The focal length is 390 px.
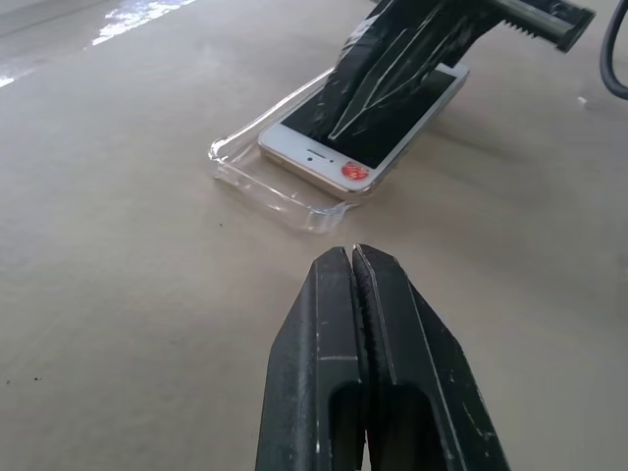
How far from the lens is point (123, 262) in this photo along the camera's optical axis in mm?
122

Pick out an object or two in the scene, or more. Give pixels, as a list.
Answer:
- white smartphone (368, 122)

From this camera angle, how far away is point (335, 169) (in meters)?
0.15

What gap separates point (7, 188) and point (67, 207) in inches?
0.92

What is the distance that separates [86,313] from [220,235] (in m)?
0.05

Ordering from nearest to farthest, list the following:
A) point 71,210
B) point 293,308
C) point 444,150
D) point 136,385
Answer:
1. point 293,308
2. point 136,385
3. point 71,210
4. point 444,150

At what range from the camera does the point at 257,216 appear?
143 mm

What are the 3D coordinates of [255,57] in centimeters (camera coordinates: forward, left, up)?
(20.7, 3.1, 9.7)

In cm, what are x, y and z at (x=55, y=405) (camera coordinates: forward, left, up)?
(9.4, 6.4, -4.2)

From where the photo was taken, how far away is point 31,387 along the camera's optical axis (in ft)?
0.32

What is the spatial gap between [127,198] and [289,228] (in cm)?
6.0

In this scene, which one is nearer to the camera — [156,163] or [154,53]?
[156,163]

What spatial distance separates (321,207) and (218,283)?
0.165ft

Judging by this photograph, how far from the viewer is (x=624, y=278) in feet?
0.47

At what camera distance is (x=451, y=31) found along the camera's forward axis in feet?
0.50

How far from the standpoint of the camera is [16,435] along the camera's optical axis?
0.294ft

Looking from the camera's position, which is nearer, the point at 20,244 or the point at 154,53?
the point at 20,244

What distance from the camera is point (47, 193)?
5.30 inches
